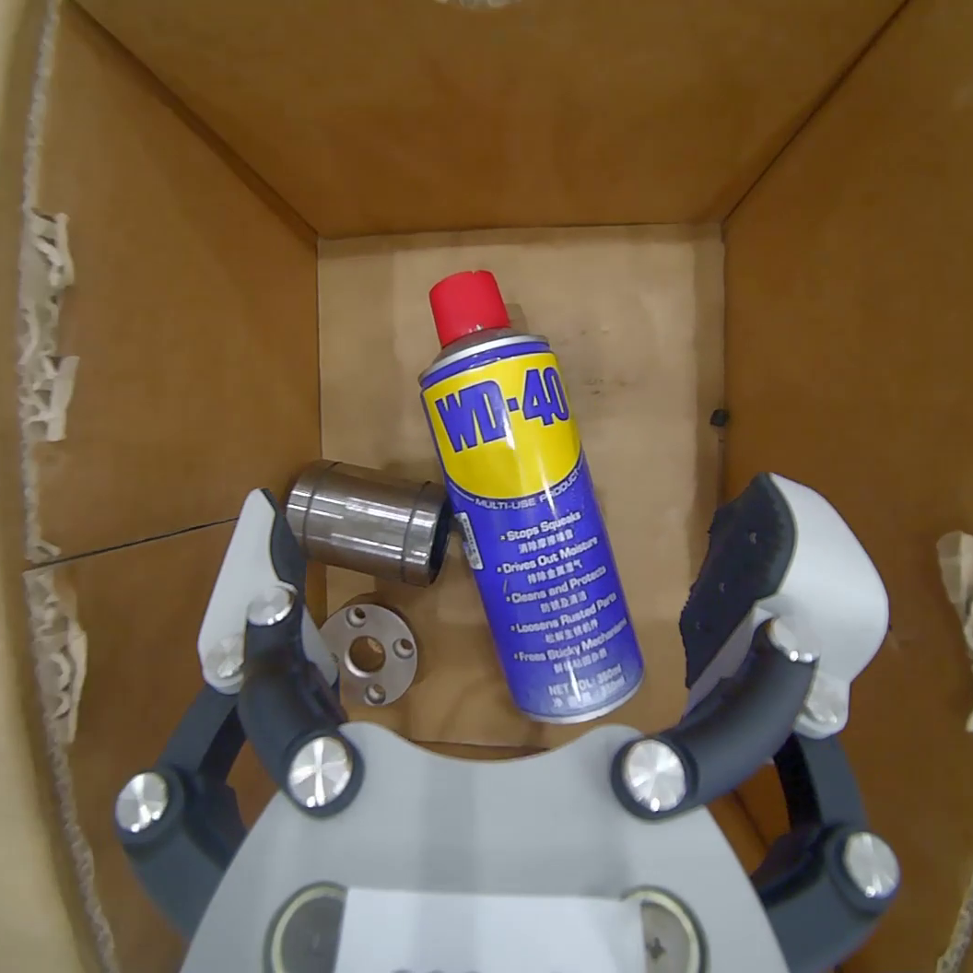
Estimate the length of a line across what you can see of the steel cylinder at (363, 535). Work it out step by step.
Physical size ≈ 4.9 cm
Edge pixels: (355, 571), (378, 472)
Apparent size = √((378 − 355)² + (571 − 472)²) = 102 px
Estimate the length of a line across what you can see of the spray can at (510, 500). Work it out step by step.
Physical size ≈ 6.0 cm
Edge pixels: (455, 516), (591, 478)
Apparent size = √((591 − 455)² + (516 − 478)²) = 141 px
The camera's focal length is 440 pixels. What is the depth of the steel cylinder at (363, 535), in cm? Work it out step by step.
Distance = focal length × physical size ÷ apparent size = 440 × 4.9 ÷ 102 = 21.1 cm
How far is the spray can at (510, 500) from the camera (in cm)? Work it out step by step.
Distance = focal length × physical size ÷ apparent size = 440 × 6.0 ÷ 141 = 18.7 cm
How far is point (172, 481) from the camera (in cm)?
14.7
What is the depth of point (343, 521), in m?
0.21
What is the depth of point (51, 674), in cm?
10.5
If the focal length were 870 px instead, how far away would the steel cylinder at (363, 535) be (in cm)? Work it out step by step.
Distance = focal length × physical size ÷ apparent size = 870 × 4.9 ÷ 102 = 41.8 cm
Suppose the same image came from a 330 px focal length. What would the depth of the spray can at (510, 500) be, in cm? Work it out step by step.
Distance = focal length × physical size ÷ apparent size = 330 × 6.0 ÷ 141 = 14.0 cm
